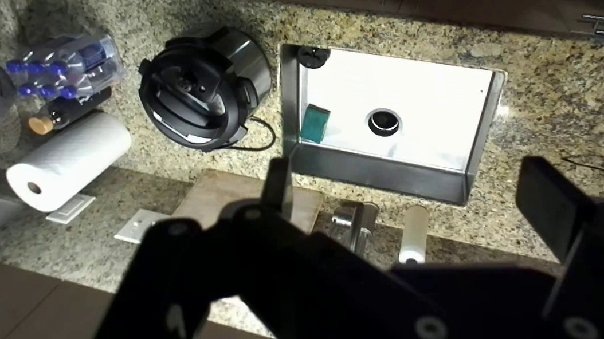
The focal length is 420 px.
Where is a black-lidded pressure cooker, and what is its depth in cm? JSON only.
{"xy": [206, 79], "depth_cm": 82.0}
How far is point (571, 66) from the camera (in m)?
0.868
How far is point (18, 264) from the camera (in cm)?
104.6
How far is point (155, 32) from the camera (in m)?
1.076
